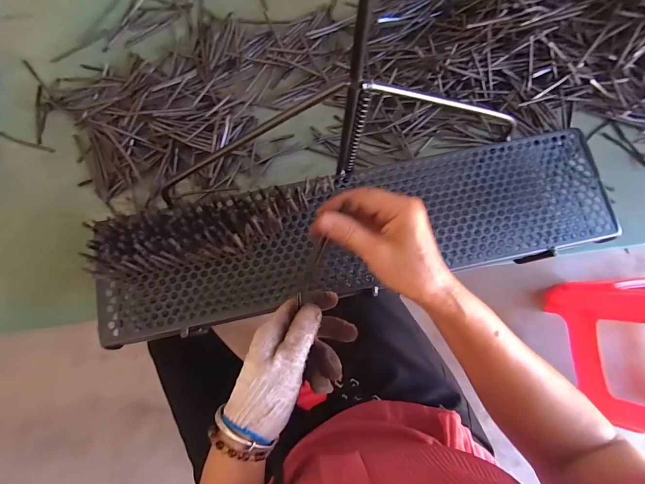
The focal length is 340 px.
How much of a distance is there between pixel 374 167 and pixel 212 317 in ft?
1.044

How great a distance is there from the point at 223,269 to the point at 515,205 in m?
0.354

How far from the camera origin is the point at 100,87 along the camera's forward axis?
51.2 cm

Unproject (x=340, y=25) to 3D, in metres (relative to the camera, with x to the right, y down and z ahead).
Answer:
(0.029, -0.349, 0.543)

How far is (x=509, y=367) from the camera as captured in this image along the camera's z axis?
11.45 inches

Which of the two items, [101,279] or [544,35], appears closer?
[101,279]

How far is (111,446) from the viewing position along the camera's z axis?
1.003m

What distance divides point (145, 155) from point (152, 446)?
95.5cm

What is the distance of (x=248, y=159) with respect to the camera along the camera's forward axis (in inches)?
19.26

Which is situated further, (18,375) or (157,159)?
(18,375)

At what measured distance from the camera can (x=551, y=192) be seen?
410 millimetres

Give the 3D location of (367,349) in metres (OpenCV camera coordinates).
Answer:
(0.065, 0.153, 0.477)

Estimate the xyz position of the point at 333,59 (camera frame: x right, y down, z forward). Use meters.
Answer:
(0.017, -0.289, 0.531)

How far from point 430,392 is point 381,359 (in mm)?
76

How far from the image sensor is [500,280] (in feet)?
3.665

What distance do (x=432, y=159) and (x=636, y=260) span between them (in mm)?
1082

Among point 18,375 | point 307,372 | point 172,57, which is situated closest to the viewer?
point 307,372

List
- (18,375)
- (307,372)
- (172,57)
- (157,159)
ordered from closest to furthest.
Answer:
1. (307,372)
2. (157,159)
3. (172,57)
4. (18,375)

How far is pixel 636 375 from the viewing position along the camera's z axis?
1.146 meters

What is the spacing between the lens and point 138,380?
1.003 metres

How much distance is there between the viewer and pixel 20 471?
0.995 m

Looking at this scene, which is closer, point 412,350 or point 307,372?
point 307,372

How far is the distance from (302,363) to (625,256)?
129.3 cm
